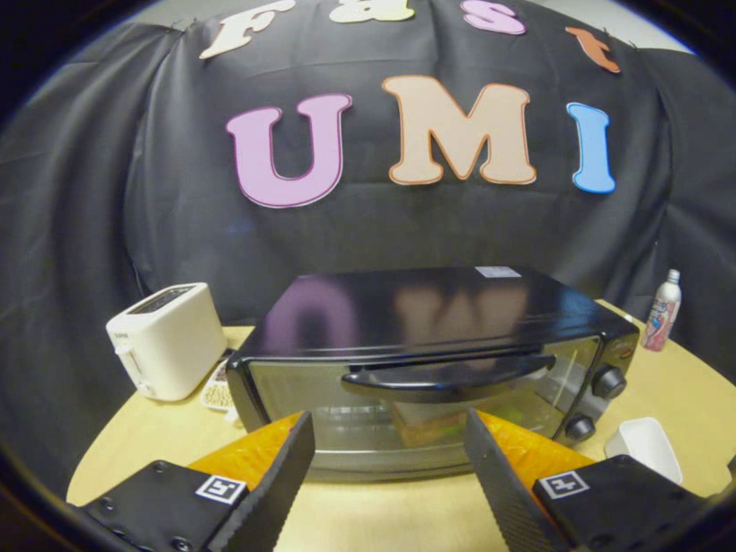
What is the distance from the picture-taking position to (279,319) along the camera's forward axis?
229mm

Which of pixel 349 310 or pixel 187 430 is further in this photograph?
pixel 187 430

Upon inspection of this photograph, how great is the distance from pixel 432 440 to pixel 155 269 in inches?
33.03

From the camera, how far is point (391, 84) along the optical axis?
0.523 metres

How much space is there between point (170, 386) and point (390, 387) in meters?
0.380

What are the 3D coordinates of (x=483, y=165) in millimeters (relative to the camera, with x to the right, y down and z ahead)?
(252, -290, 584)

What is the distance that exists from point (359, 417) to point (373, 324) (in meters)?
0.077

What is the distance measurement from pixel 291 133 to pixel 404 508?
74.9cm

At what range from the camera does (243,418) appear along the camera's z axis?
0.584ft

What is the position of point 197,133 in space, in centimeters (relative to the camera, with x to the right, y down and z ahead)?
(-43.5, -41.9, 56.3)

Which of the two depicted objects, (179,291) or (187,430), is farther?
(179,291)

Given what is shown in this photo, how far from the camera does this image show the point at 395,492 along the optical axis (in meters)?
0.210

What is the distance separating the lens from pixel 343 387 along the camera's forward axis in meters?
0.166

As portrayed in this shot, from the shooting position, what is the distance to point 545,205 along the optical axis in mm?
608

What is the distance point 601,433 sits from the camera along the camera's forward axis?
233mm

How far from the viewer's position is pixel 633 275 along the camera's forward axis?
66.2cm

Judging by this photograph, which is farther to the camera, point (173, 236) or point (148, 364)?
point (173, 236)

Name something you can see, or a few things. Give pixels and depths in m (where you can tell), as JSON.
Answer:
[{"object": "black toaster oven", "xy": [431, 324], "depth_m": 0.205}, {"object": "dark curved handle", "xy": [449, 376], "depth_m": 0.153}, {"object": "small white dish", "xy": [644, 445]}, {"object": "white pop-up toaster", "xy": [167, 341], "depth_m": 0.349}, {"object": "round wooden table", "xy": [386, 539]}, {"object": "spray bottle", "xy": [662, 311]}]
